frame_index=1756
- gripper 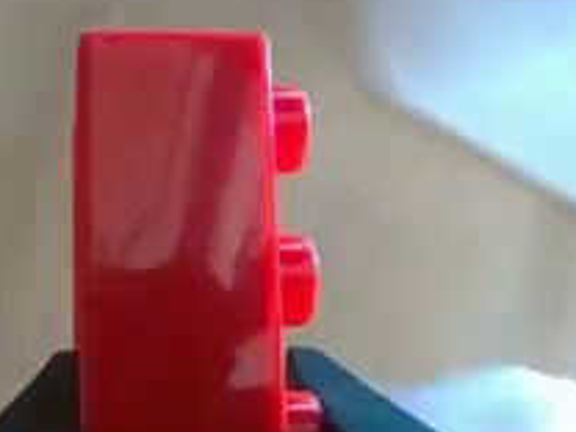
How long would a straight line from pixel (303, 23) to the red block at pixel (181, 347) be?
17.9 centimetres
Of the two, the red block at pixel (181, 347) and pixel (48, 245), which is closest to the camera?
The red block at pixel (181, 347)
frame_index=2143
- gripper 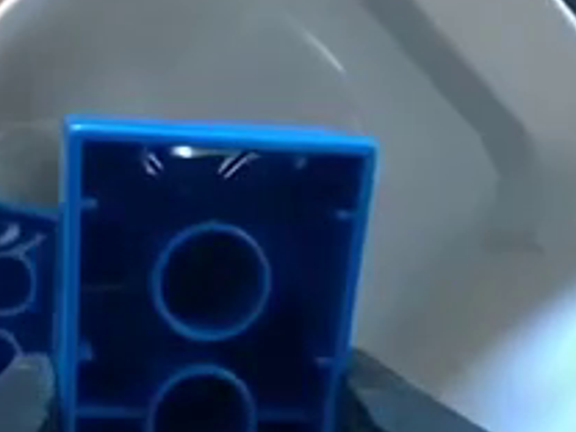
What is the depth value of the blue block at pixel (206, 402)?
9.8 centimetres
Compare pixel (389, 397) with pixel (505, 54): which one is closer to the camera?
Pixel (389, 397)
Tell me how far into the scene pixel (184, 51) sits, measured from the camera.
21.9 centimetres
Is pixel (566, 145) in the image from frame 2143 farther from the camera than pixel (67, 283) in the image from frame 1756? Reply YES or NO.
YES
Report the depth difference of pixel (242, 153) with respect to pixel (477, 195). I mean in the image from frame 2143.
-15.9 centimetres
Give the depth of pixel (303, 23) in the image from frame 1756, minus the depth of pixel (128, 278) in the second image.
15.6 centimetres
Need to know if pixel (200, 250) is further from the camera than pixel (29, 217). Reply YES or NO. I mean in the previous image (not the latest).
NO
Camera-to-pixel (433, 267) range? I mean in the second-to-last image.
26.6 centimetres
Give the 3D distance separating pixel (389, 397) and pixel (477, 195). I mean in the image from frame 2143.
16.7 centimetres
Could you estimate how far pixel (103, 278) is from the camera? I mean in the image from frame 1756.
8.4 centimetres
